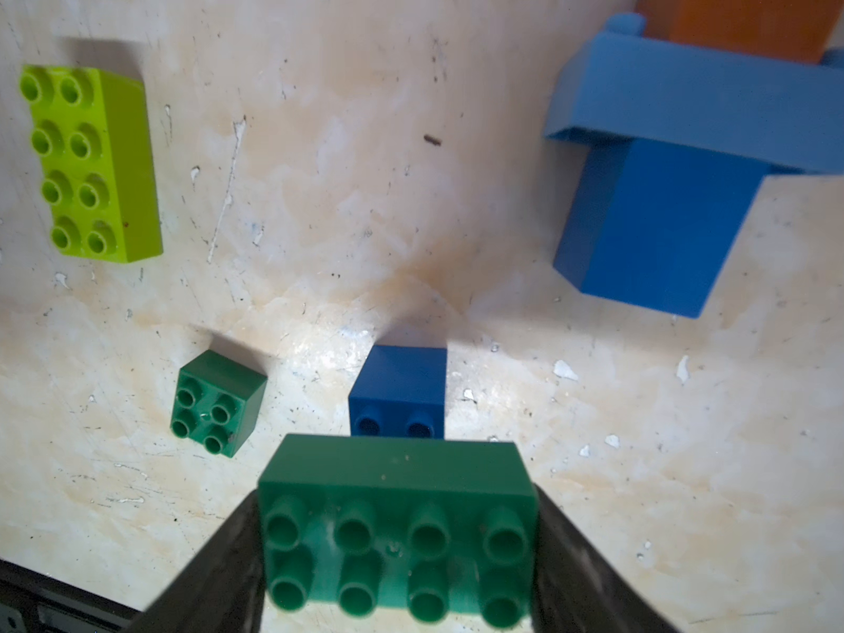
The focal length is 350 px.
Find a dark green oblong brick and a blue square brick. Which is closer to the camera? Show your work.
Dark green oblong brick: pixel (399, 476), depth ≈ 8.1 cm
Blue square brick: pixel (399, 391), depth ≈ 11.7 cm
Comparison: 8.1 < 11.7
Closer to the camera: dark green oblong brick
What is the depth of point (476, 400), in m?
0.151
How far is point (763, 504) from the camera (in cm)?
14.1
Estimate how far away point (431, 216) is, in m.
0.133
